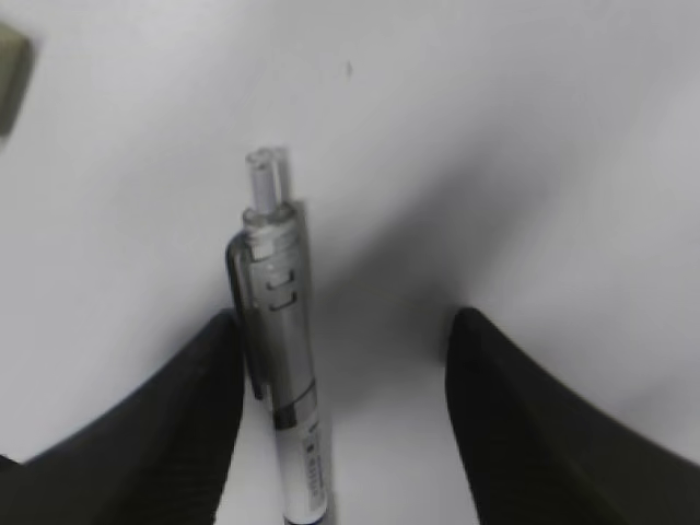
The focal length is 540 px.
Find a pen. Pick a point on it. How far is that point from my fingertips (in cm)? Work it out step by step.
Where the fingertips would meet: pixel (347, 355), depth ≈ 12.1 cm
Pen: pixel (280, 362), depth ≈ 11.3 cm
Forward = object depth - fingertip depth = 11.3 - 12.1 = -0.8 cm
Right of the fingertips ≈ -1.4 cm
Down from the fingertips ≈ 0.0 cm
Straight-line distance = sqrt(forward^2 + right^2 + down^2) = sqrt((-0.8)^2 + (-1.4)^2 + 0.0^2) = 1.6 cm
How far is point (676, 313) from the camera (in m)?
0.118
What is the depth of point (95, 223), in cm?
11.0
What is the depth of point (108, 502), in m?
0.058
